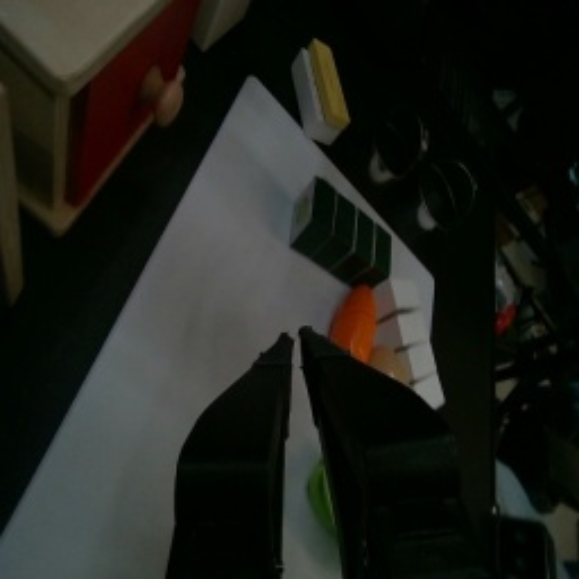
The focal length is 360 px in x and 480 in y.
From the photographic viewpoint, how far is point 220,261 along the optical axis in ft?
0.909

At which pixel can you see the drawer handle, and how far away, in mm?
[163,91], 214 mm

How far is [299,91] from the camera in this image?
1.237 feet

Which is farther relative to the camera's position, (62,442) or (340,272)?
(340,272)

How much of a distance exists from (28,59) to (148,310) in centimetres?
12.9

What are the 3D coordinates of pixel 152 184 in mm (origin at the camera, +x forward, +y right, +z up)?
(265, -104, 61)

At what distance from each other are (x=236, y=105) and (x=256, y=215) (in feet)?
0.283

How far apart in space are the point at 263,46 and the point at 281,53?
0.074ft

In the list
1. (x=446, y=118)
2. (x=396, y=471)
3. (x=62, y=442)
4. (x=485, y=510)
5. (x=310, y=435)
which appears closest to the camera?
(x=396, y=471)

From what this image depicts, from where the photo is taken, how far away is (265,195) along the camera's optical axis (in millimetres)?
319

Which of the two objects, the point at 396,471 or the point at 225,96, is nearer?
the point at 396,471

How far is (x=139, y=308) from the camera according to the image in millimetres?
235

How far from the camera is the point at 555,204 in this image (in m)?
0.711

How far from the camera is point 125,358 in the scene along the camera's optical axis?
222 millimetres

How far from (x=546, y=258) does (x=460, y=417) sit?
445mm

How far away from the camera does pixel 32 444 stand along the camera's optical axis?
18.8cm

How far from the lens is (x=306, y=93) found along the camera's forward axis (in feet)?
1.212

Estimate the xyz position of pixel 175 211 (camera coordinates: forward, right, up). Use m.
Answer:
(0.268, -0.088, 0.046)
